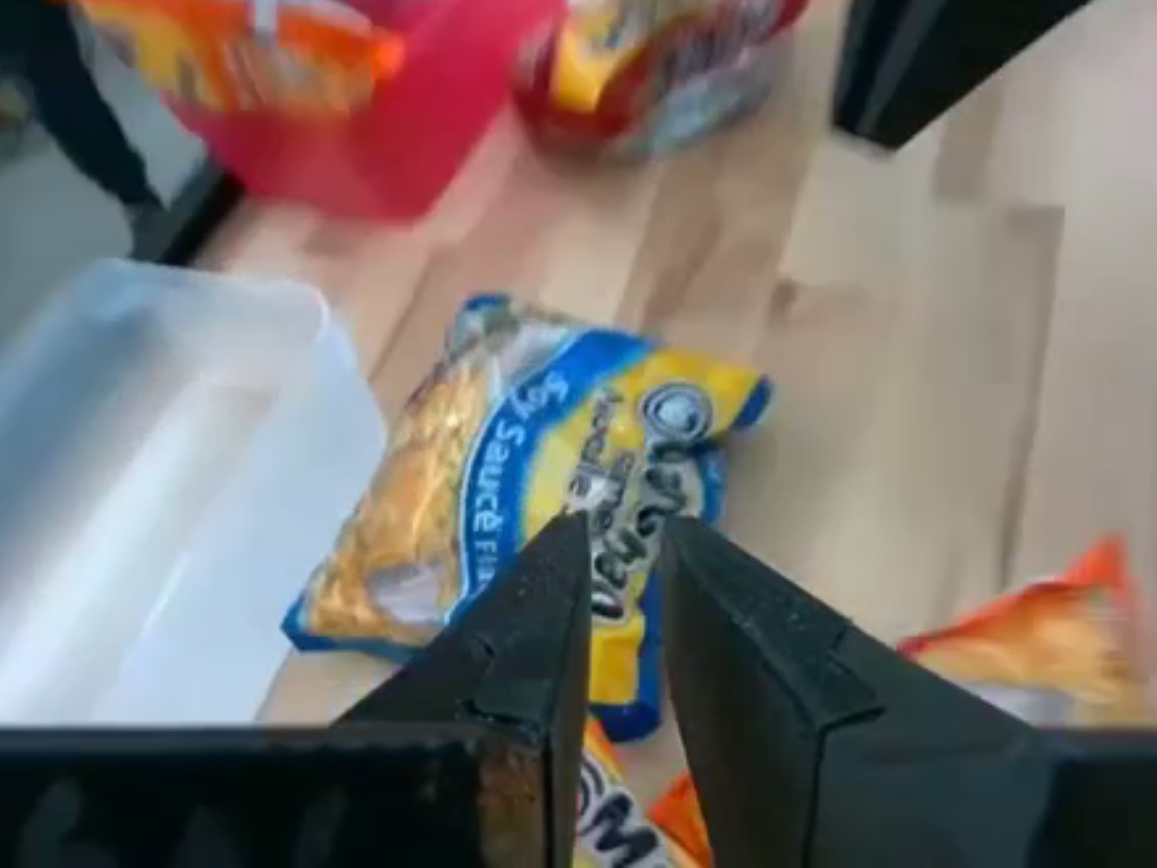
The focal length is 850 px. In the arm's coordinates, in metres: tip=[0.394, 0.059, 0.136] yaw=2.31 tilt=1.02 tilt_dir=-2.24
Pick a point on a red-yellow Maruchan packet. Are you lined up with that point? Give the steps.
Red-yellow Maruchan packet: pixel (619, 816)
Where the gripper would land if lowered vertically: (727, 799)
Offset right in the image ≈ -0.020 m
Offset up in the image ≈ -0.012 m
Image right, in the arm's axes = (cos(yaw), sin(yaw)) = (cos(2.31), sin(2.31)) = (-0.674, 0.739)
Image up, in the arm's axes = (-sin(yaw), cos(yaw)) = (-0.739, -0.674)
Move = offset right · image right + offset up · image up = -0.020 · (-0.674, 0.739) + (-0.012) · (-0.739, -0.674) = (0.022, -0.007) m
Goal = tip + move = (0.394, 0.059) + (0.022, -0.007) = (0.416, 0.052) m
Length of the move = √(0.022² + (-0.007)²) = 0.023 m
Lined up (within 0.02 m)? 0.023 ≥ 0.02, so no
